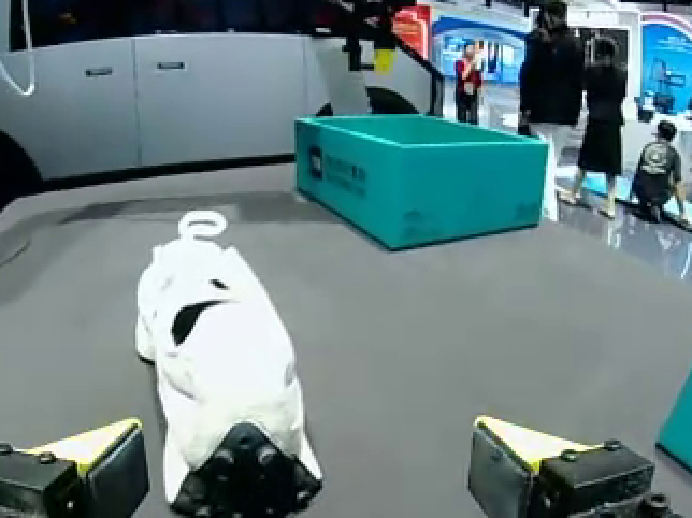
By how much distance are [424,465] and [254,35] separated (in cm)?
274.0

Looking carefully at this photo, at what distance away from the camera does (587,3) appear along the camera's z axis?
19.870 feet

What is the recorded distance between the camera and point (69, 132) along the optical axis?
218.8 cm

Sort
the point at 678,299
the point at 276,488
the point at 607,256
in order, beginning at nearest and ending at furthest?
the point at 276,488
the point at 678,299
the point at 607,256

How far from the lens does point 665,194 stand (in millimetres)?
3397

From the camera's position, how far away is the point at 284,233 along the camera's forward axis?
656 mm

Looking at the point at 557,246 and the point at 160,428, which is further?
the point at 557,246

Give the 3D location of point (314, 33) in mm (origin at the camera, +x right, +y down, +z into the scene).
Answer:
(-182, -1478, 2728)

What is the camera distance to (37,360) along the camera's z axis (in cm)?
33.8

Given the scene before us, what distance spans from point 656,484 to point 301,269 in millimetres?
433

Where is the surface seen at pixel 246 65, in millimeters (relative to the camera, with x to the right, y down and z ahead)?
(-586, -1173, 2538)

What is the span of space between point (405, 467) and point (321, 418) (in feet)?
0.239

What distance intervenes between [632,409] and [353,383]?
0.235m

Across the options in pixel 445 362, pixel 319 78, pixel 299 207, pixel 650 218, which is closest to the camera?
pixel 445 362

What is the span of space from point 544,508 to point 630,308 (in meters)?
0.488

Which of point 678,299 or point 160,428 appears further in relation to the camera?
point 678,299

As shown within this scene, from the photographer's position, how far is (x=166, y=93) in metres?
2.382

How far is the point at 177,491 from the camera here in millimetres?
219

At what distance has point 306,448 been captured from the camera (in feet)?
0.862

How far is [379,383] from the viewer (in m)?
0.349

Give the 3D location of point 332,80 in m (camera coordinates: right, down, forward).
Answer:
(-0.029, -0.428, 1.038)

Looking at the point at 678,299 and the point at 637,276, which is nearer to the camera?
the point at 678,299

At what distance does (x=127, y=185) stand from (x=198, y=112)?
1.783 meters
